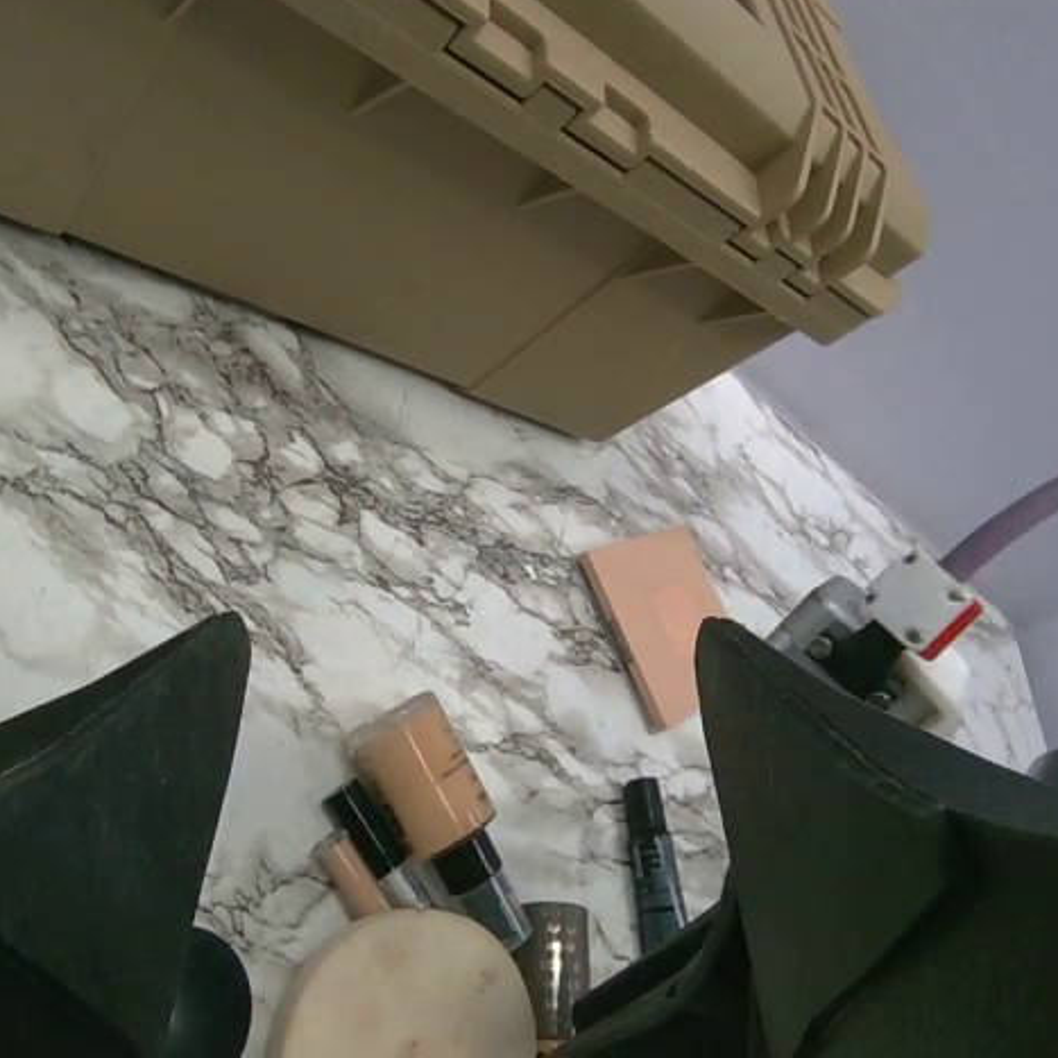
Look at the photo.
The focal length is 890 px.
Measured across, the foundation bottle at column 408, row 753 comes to 0.03 metres.
